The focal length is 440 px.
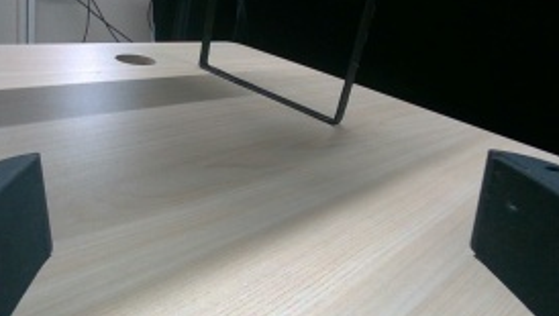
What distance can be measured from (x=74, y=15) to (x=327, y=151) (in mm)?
1573

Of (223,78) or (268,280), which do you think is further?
(223,78)

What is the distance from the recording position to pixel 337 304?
222mm

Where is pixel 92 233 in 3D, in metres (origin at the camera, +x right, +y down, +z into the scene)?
(-0.096, 0.039, 0.219)

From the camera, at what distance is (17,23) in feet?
4.821

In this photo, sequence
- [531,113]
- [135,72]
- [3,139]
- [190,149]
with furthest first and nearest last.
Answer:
[531,113] > [135,72] > [190,149] > [3,139]

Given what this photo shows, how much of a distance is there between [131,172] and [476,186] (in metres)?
0.302

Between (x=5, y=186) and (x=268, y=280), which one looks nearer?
(x=5, y=186)

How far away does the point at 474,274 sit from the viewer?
279 millimetres

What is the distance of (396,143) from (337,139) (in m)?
0.074

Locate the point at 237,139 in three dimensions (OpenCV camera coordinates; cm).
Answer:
(-3.7, -1.6, 37.9)

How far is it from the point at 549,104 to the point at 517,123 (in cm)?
7.1

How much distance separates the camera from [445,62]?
1.116 meters

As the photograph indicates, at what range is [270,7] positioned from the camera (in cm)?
140.4

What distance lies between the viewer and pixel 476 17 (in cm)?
106.3

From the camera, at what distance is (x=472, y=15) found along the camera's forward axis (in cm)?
106.8

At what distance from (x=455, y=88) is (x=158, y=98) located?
875 mm

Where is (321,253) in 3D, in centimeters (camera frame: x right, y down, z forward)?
(2.2, 5.3, 25.7)

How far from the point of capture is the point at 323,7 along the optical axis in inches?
50.57

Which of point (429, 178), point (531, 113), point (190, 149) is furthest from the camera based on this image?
point (531, 113)

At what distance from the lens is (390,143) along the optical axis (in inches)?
18.72

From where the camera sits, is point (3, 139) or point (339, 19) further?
point (339, 19)

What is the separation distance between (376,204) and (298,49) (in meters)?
1.094
